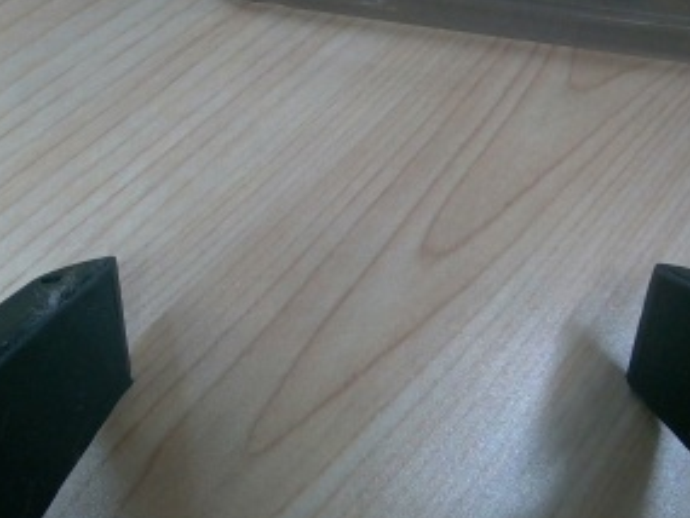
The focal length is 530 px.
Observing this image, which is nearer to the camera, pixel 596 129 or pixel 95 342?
pixel 95 342

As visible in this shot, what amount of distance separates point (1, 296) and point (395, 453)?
0.266 ft

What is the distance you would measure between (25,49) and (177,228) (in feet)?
0.221

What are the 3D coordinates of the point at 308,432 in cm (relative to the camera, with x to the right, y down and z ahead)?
(-0.6, 3.0, 9.2)

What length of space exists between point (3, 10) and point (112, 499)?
12.6 centimetres

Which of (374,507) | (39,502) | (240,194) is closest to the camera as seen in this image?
(39,502)

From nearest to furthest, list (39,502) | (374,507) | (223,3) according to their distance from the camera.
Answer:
(39,502) → (374,507) → (223,3)

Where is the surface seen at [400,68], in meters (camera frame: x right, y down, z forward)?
(0.014, -0.047, 0.129)

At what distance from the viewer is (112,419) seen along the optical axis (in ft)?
0.298

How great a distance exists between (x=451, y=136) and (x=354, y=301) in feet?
0.152

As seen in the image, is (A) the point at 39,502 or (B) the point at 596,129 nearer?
(A) the point at 39,502

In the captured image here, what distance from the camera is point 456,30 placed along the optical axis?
135 mm

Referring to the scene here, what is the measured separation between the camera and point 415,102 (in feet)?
0.408

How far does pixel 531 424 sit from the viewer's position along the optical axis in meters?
0.094

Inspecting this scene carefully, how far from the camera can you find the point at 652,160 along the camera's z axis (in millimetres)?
120

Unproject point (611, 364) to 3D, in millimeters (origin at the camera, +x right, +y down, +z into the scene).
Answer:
(50, 20, 99)

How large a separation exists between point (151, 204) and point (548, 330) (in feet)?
0.277

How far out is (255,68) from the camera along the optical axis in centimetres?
12.7

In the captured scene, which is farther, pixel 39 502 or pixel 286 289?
pixel 286 289

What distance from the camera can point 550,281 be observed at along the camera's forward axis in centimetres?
10.6

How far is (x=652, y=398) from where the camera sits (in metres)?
0.090

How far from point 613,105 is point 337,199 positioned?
71 mm

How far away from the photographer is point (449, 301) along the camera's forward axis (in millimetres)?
103
